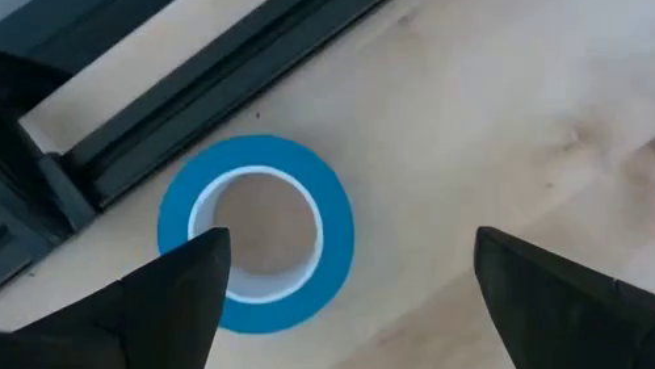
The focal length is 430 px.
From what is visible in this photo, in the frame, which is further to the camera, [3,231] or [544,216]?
[544,216]

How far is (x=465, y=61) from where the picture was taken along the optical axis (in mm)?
148

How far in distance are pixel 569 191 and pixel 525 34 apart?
0.057 meters

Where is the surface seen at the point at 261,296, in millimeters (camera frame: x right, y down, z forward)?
(-20, 34, 130)

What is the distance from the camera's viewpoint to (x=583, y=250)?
6.07 inches

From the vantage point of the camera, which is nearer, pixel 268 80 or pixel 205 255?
pixel 205 255

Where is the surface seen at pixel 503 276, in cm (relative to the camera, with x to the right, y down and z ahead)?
(3.8, 2.0, 9.4)

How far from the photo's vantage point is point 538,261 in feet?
0.278

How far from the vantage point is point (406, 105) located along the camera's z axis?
0.490ft

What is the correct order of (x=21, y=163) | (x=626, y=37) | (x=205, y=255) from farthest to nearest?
(x=626, y=37), (x=21, y=163), (x=205, y=255)

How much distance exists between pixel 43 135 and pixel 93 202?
0.125 ft

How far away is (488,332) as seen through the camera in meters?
0.156

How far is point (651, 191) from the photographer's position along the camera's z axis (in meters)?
0.153

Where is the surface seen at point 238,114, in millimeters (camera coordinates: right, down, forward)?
(-32, -25, 149)

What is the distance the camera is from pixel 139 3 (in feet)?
1.323

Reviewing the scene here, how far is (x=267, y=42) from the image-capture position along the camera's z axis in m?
0.132

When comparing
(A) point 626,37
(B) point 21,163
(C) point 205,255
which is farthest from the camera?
(A) point 626,37

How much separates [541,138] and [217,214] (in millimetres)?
118

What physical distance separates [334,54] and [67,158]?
94 millimetres

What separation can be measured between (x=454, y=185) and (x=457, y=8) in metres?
0.062

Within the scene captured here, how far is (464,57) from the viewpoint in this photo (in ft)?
0.487

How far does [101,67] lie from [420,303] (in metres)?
0.139
